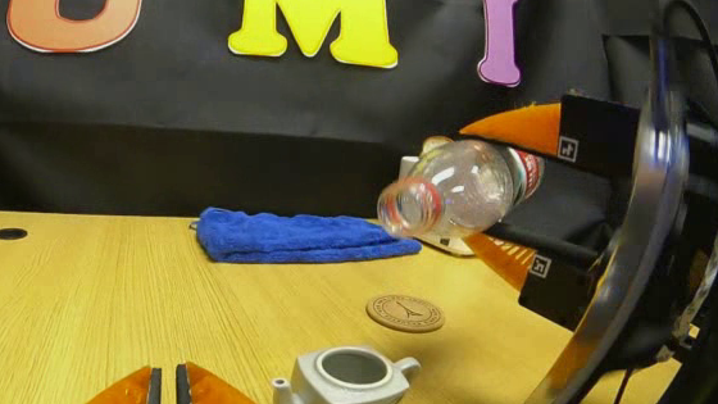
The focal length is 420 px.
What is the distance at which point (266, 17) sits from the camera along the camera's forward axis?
67.9 centimetres

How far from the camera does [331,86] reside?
0.751m

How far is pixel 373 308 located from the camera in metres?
0.434

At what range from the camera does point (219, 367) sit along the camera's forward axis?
27.3 centimetres

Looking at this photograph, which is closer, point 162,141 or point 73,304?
point 73,304

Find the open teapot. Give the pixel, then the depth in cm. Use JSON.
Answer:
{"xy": [340, 393], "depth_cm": 19.5}

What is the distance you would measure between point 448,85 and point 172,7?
0.575m

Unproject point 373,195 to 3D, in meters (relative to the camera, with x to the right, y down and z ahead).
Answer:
(0.031, -0.014, 0.835)

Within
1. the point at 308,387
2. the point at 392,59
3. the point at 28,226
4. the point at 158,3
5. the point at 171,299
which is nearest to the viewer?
the point at 308,387

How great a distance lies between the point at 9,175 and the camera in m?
0.531

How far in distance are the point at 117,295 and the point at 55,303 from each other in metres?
0.065

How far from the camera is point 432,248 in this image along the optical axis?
28.29 inches

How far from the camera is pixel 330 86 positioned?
2.460ft

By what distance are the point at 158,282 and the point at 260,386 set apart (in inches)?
8.29

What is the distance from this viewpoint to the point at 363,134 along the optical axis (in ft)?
2.588

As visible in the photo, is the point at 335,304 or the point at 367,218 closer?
the point at 335,304

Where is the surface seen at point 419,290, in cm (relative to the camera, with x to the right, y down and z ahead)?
(8.4, 12.3, 51.5)

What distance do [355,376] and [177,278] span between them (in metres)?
0.281
